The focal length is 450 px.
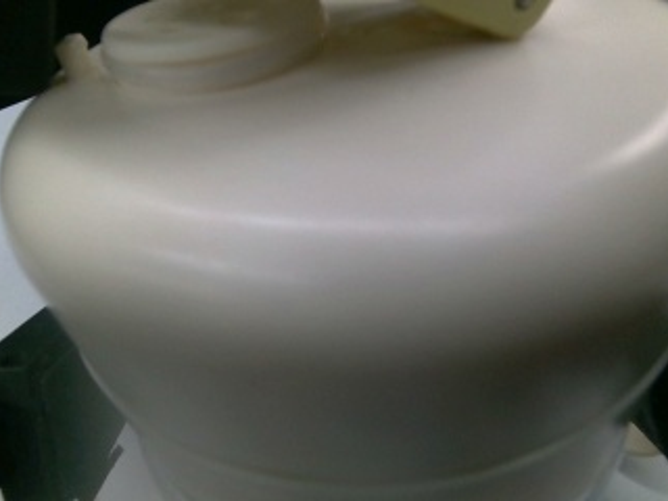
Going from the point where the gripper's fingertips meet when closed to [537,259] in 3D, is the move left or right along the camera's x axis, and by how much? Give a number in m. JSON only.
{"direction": "right", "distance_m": 0.018}

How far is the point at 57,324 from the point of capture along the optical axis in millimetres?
69

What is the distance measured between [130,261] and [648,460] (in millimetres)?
114

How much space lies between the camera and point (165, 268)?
2.25 inches

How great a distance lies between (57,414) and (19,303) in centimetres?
15.3

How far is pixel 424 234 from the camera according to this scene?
0.054 metres

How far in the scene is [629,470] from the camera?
0.101 metres

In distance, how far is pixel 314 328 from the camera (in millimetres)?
51

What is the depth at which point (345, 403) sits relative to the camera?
0.053 metres

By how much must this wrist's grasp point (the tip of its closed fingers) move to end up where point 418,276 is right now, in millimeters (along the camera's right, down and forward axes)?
(4, -6, -60)

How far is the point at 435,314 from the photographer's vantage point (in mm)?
51

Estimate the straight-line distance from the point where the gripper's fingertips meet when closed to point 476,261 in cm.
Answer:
6.1

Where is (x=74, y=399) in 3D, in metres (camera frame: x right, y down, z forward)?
(-0.040, 0.023, 0.067)

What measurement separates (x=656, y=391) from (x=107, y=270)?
8.5 cm

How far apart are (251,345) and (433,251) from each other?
0.024m

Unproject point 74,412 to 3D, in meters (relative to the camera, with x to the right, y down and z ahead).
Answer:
(-0.040, 0.025, 0.068)

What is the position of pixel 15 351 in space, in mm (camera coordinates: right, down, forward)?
(-45, 14, 63)

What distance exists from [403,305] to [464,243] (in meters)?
0.011

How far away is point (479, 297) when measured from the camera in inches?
2.04

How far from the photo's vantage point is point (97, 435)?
0.242 feet
